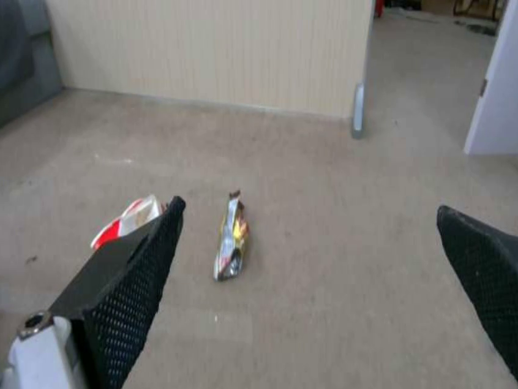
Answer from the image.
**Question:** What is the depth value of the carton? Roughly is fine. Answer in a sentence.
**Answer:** In camera coordinates, the carton has a depth of 64 cm.

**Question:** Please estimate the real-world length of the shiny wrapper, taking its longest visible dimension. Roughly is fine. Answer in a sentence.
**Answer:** The span of the shiny wrapper along its longest direction is 18 cm.

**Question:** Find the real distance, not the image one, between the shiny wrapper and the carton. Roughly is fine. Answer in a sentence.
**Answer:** Going straight from the shiny wrapper to the carton covers 23 cm.

